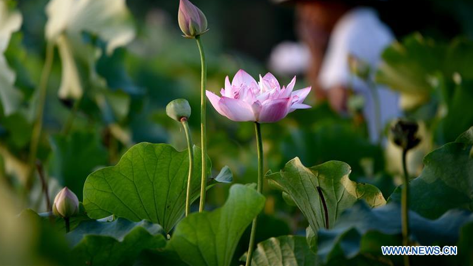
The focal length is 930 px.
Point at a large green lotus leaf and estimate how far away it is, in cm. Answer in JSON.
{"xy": [144, 185], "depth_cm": 155.6}
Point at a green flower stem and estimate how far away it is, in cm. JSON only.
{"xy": [202, 123], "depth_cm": 148.2}
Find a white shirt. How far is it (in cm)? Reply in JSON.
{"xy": [366, 49], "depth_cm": 330.0}
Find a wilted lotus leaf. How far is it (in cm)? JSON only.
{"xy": [86, 16], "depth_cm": 205.0}
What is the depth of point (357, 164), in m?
2.02
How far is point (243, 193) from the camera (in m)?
1.45
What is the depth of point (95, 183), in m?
1.55
